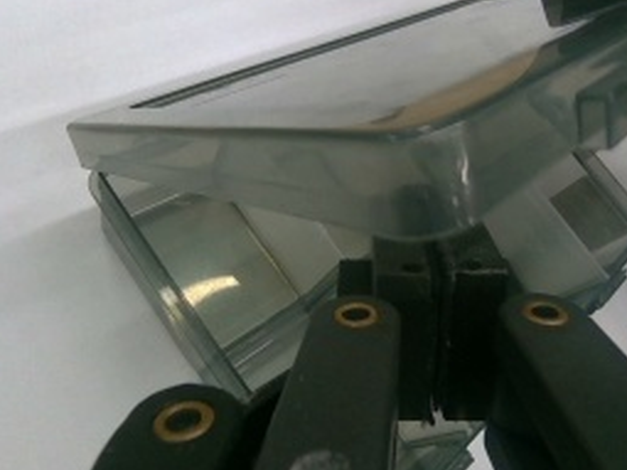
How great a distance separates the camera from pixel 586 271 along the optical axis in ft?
0.69

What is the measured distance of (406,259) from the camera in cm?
8.4

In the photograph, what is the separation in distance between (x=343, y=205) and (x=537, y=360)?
34 mm

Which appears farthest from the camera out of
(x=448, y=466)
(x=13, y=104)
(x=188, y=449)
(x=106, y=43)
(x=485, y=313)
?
(x=106, y=43)

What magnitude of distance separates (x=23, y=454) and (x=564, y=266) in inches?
8.02

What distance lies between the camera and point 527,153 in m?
0.08

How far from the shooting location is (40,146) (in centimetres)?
19.5

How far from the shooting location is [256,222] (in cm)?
20.7

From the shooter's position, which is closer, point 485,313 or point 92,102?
point 485,313

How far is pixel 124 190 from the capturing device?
19.6 cm

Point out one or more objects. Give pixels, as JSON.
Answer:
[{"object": "lid", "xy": [333, 114]}]

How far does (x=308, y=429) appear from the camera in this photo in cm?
5.6

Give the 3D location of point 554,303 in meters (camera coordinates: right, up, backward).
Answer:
(0.035, -0.010, -0.074)

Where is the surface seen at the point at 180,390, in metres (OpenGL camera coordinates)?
(-0.016, -0.019, -0.066)

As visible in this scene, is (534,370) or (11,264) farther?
(11,264)

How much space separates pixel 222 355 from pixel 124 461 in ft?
0.30

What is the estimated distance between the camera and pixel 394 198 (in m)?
0.07

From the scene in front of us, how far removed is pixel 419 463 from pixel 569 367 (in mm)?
112
